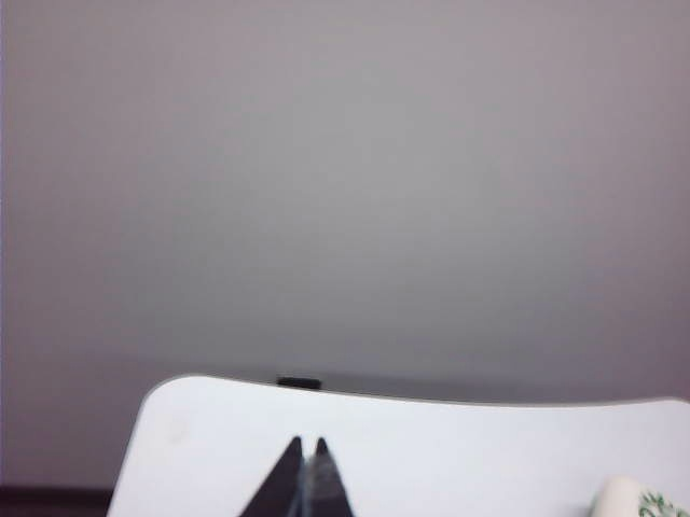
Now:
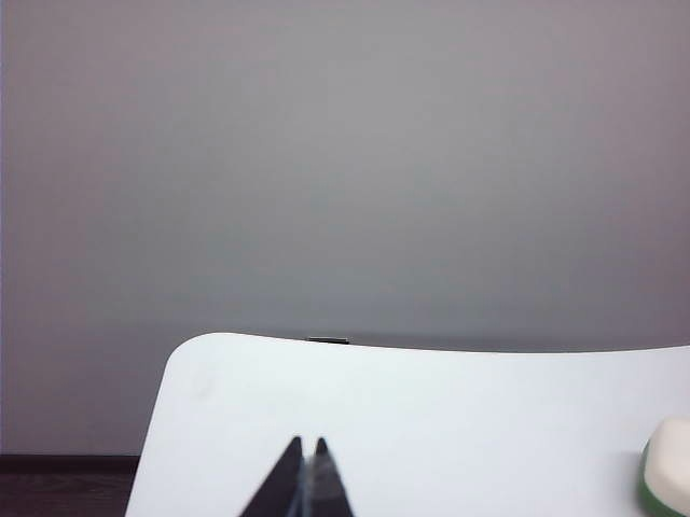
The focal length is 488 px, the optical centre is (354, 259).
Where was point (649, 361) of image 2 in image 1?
[603, 414]
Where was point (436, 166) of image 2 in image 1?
[410, 217]
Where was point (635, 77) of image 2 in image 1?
[595, 145]
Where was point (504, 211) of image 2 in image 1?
[473, 262]
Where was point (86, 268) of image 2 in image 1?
[63, 302]
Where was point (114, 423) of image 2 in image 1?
[78, 458]
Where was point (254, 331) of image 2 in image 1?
[228, 368]
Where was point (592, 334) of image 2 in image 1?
[555, 381]
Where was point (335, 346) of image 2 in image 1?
[308, 392]
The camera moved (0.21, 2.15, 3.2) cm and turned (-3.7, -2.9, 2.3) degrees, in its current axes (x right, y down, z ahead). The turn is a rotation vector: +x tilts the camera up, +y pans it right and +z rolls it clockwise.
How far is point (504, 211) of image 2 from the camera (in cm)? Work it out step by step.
Match in image 1: (473, 262)
Lens distortion: small
Without the rotation = (473, 262) rotated by (3.7, 2.9, -2.3) degrees = (499, 225)
Disparity in y = 225 - 211 = 14 px
Pixels from centre = 225 - 259 = -34 px
Depth = (focal length * move down - pixels from centre * move ahead) / disparity = (488 * 2.15 - (-34) * 3.2) / 14 = (1049.2 - (-108.8)) / 14 = 1158 / 14 = 82.7 cm
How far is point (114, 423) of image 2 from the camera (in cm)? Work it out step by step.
Match in image 1: (78, 458)
Lens distortion: small
Without the rotation = (78, 458) rotated by (3.7, 2.9, -2.3) degrees = (123, 427)
Disparity in x = 123 - 114 = 9 px, too small to triangulate
Depth by eye ≈ 103.9 cm
